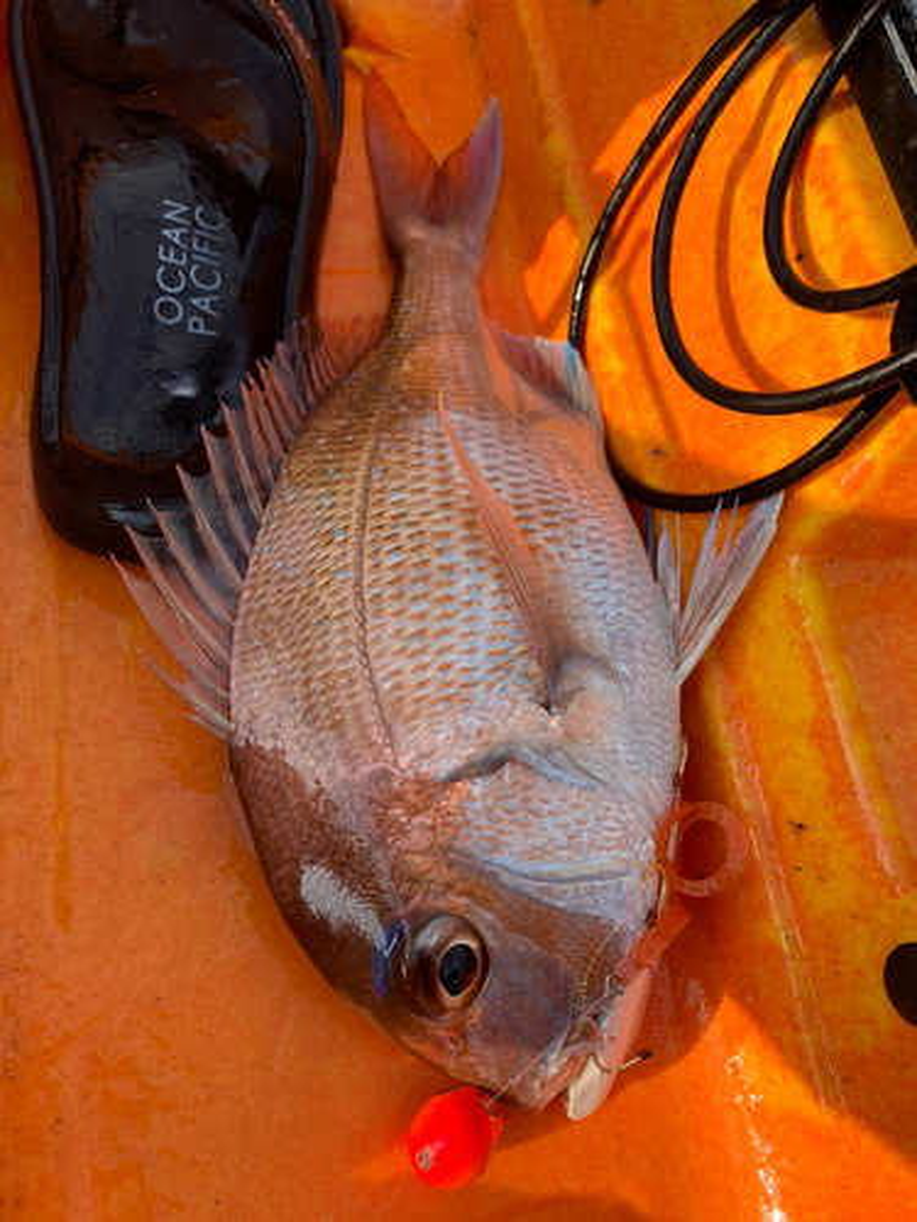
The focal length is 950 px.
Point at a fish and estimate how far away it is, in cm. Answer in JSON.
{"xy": [448, 653], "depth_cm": 28.5}
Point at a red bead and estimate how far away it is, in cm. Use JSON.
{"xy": [456, 1137], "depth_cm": 27.7}
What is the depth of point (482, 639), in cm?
28.7
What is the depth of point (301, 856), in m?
0.280
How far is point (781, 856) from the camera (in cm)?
28.7
